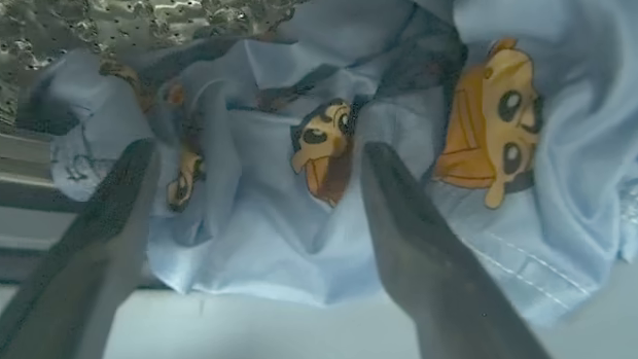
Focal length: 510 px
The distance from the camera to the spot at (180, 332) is 18.7 centimetres.
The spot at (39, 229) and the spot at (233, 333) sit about 7.9 centimetres from each other.
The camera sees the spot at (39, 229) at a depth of 17.7 centimetres.
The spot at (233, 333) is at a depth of 19.1 centimetres.
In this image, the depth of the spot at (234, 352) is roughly 19.0 centimetres.
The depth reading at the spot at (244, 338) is 19.1 centimetres.
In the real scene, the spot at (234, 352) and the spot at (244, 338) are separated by 0.6 centimetres, point to point.
